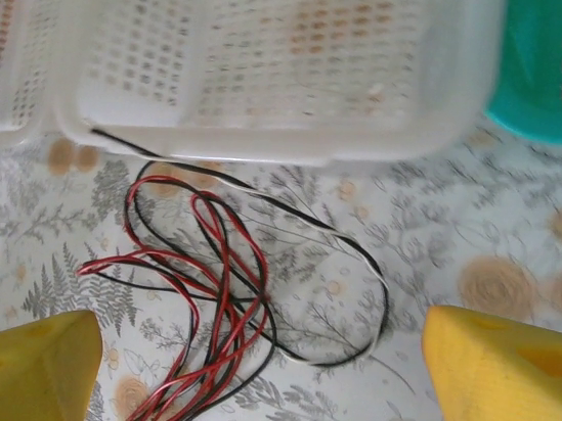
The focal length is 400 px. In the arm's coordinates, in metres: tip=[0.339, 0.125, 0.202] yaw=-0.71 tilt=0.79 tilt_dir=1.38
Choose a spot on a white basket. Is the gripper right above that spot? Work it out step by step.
White basket: at (305, 47)
Going straight down, the gripper lands at: (390, 286)
Error right in the picture ≈ -0.044 m
Error up in the picture ≈ 0.176 m
Picture right, in the arm's axes = (cos(yaw), sin(yaw)) = (cos(-0.71), sin(-0.71)) = (0.758, -0.652)
Picture up, in the arm's axes = (-sin(yaw), cos(yaw)) = (0.652, 0.758)
Move = error right × picture right + error up × picture up = -0.044 × (0.758, -0.652) + 0.176 × (0.652, 0.758) = (0.081, 0.162) m
Goal = tip + move = (0.339, 0.125) + (0.081, 0.162) = (0.420, 0.287) m
Length of the move = √(0.081² + 0.162²) = 0.181 m
Lined up (within 0.02 m)? 0.181 ≥ 0.02, so no
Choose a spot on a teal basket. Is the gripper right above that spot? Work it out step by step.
Teal basket: at (532, 65)
Going straight down, the gripper lands at: (390, 286)
Error right in the picture ≈ 0.095 m
Error up in the picture ≈ 0.125 m
Picture right, in the arm's axes = (cos(yaw), sin(yaw)) = (cos(-0.71), sin(-0.71)) = (0.758, -0.652)
Picture up, in the arm's axes = (-sin(yaw), cos(yaw)) = (0.652, 0.758)
Move = error right × picture right + error up × picture up = 0.095 × (0.758, -0.652) + 0.125 × (0.652, 0.758) = (0.154, 0.033) m
Goal = tip + move = (0.339, 0.125) + (0.154, 0.033) = (0.493, 0.158) m
Length of the move = √(0.154² + 0.033²) = 0.157 m
Lined up (within 0.02 m)? 0.157 ≥ 0.02, so no
